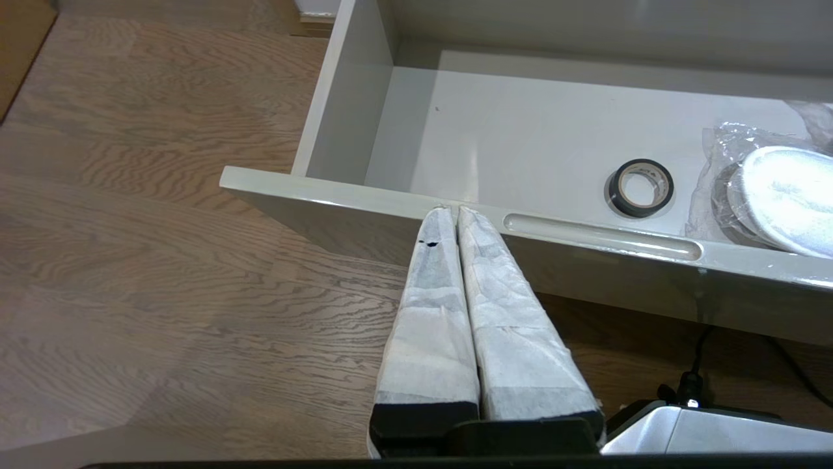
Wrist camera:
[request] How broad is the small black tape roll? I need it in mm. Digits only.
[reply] 71
